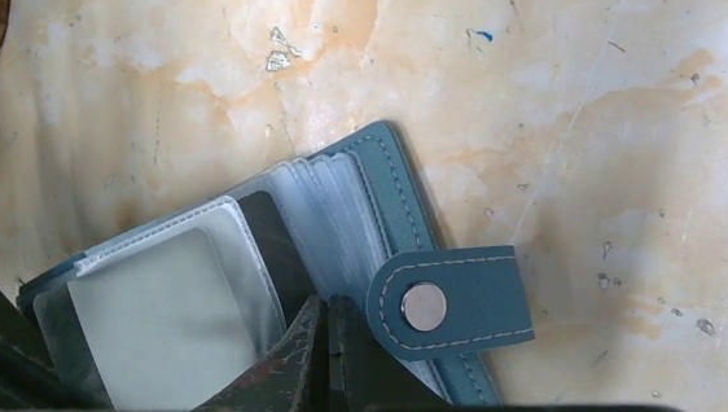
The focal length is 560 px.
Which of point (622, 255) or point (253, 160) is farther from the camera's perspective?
point (253, 160)

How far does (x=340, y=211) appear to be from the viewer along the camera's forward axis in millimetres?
142

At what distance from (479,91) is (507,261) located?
0.040 meters

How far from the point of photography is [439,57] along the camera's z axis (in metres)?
0.135

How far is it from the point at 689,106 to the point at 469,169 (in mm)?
46

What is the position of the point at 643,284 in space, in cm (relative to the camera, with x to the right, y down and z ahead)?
(5.9, 1.7, 11.9)

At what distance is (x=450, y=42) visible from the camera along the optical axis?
133mm

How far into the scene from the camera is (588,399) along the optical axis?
128mm

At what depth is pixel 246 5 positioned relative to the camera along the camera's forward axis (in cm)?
16.0

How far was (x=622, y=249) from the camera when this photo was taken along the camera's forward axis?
121 mm

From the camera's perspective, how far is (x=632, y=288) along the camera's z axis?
12.1 cm

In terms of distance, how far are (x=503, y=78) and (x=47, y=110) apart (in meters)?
0.175

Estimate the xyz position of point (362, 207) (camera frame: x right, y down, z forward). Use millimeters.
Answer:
(-1, 1, 140)

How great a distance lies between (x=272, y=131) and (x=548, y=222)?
0.262ft

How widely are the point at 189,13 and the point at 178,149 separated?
4.2cm

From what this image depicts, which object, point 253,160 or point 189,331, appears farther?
point 253,160

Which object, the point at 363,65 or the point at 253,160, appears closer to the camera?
the point at 363,65

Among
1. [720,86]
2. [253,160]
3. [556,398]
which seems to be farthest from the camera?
[253,160]

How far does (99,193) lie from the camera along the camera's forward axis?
204 millimetres

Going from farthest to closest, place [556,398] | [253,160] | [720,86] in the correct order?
[253,160], [556,398], [720,86]

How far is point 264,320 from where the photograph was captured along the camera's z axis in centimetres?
14.5

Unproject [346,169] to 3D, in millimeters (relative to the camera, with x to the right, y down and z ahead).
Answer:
(-4, -9, 141)
